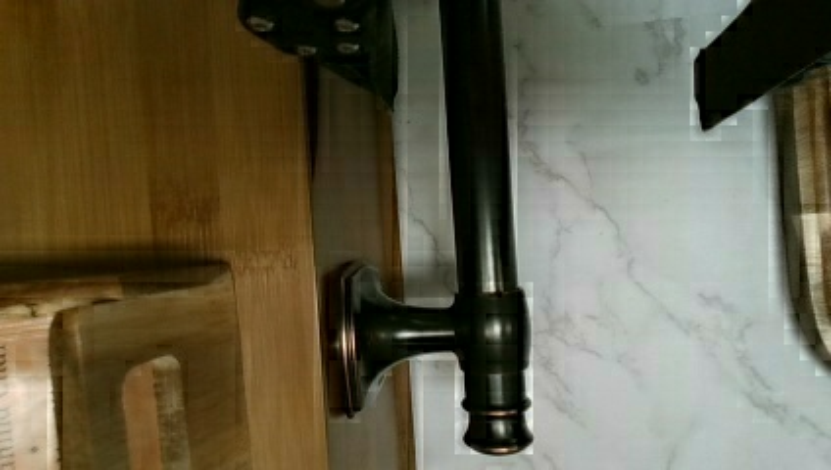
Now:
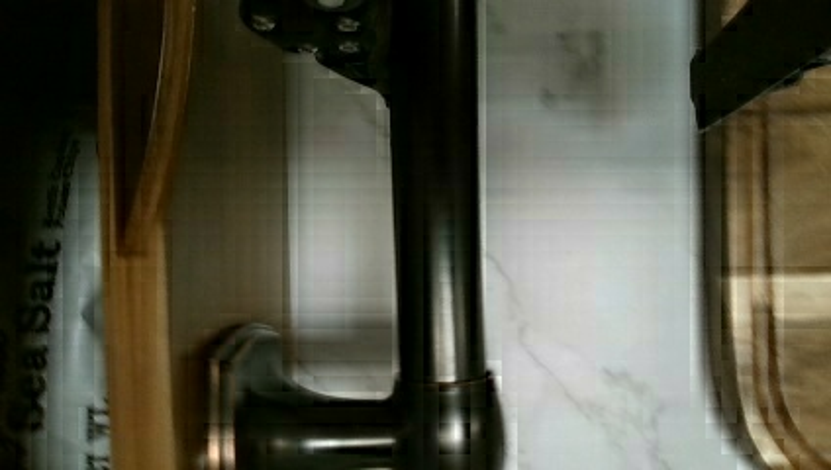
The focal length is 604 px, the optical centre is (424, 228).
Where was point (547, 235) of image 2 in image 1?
[645, 189]
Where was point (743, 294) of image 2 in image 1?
[813, 227]
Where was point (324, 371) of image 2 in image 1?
hidden
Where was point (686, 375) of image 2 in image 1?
[769, 296]
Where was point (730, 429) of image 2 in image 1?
[806, 336]
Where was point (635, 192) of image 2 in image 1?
[719, 149]
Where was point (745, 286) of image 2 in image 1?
[814, 220]
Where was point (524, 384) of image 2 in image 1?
[631, 309]
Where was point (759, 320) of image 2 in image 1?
[829, 248]
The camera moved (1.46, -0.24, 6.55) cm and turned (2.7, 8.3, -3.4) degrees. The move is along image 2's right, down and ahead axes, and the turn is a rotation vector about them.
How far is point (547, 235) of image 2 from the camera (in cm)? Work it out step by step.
Same point in image 1: (645, 189)
Lens distortion: small
Corrected for the turn = (645, 189) rotated by (-2.7, -8.3, 3.4) degrees = (551, 229)
Disparity in y = 229 - 235 = -6 px, too small to triangulate
Depth ~ 22.0 cm
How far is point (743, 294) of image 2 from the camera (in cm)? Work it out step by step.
Same point in image 1: (813, 227)
Lens distortion: small
Corrected for the turn = (813, 227) rotated by (-2.7, -8.3, 3.4) degrees = (698, 273)
Disparity in x = 698 - 743 = -45 px
Pixels from centre = 698 - 424 = 274 px
Depth = (focal length * move right - pixels from centre * move ahead) / disparity = (604 * 1.46 - 274 * 6.55) / (-45) = (881.84 - 1794.7) / (-45) = -912.86 / (-45) = 20.3 cm
